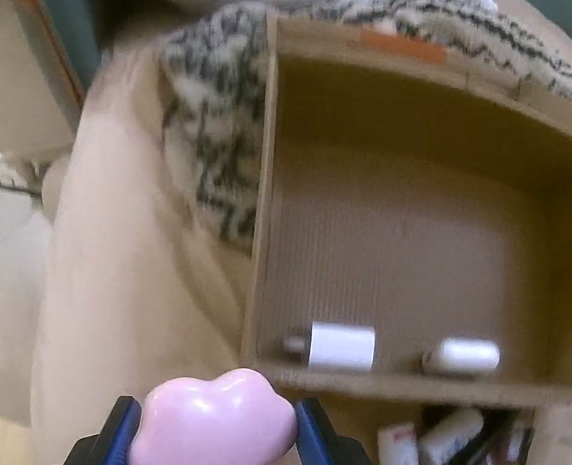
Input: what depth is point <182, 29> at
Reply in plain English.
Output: The camera's distance to point <182, 29> comes out to 19.7 inches.
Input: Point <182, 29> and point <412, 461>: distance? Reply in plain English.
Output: Taking depth into account, point <182, 29> and point <412, 461> are 23.4 inches apart.
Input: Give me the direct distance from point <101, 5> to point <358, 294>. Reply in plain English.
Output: Going straight from point <101, 5> to point <358, 294> covers 20.7 inches.
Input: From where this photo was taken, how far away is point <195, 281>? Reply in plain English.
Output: The range from the camera to point <195, 281> is 10.9 inches.
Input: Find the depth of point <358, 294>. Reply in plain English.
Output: As far as I can tell, point <358, 294> is 10.8 inches from the camera.
